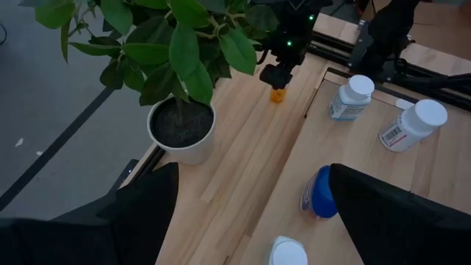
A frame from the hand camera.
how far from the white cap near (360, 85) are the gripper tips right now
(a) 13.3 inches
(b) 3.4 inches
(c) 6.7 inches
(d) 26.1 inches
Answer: a
